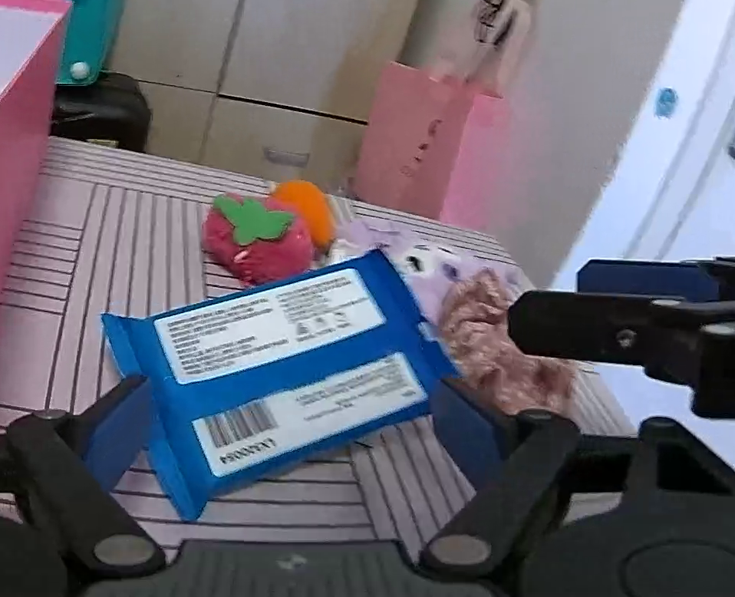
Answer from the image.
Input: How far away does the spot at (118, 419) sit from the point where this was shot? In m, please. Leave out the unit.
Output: 0.117
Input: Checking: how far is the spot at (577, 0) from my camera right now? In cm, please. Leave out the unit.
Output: 67.0
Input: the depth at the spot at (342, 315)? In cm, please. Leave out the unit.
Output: 24.0
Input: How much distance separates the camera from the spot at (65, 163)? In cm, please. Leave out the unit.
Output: 34.2
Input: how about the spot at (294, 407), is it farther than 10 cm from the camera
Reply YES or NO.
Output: YES.
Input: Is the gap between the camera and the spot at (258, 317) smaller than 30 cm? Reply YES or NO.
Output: YES.
